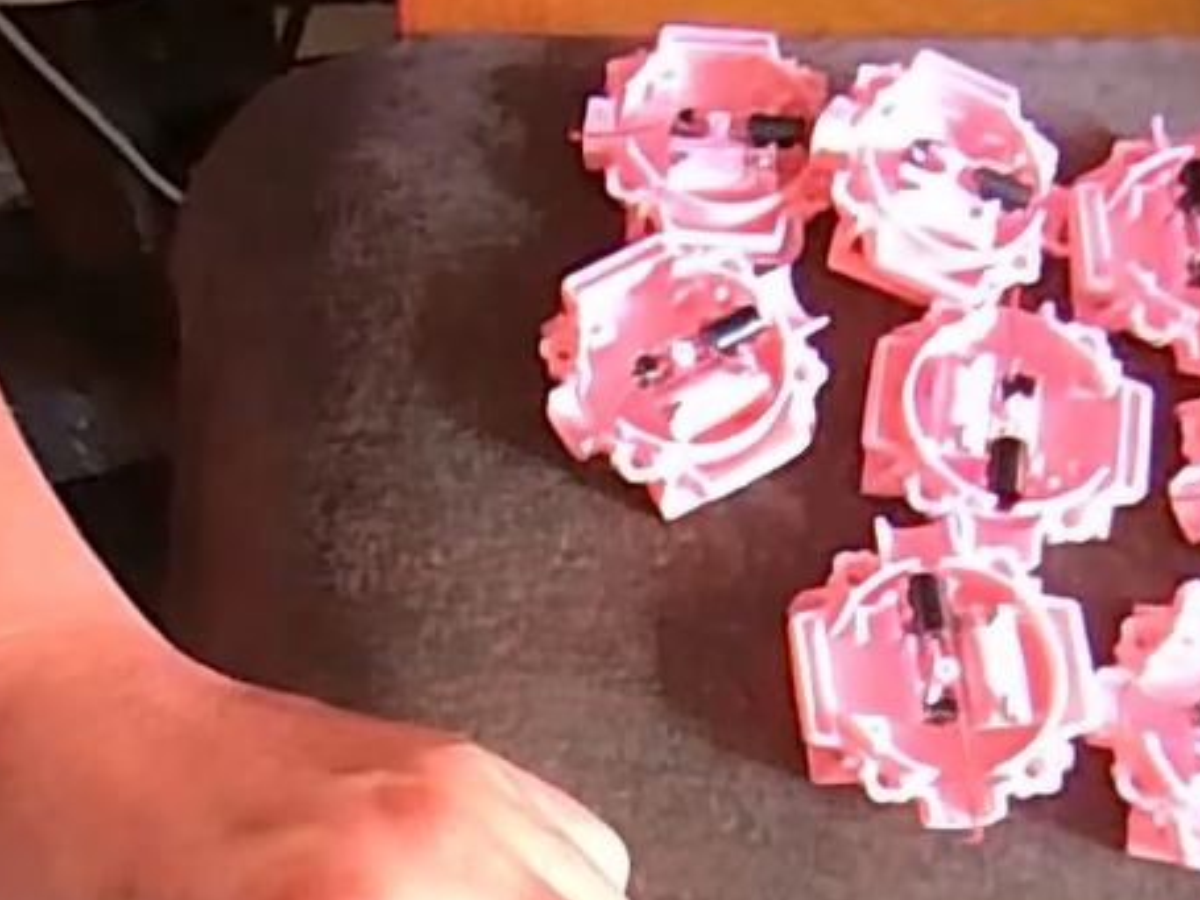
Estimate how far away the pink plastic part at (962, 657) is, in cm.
27.7
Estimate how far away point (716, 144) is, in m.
0.307
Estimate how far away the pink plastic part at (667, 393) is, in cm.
29.8
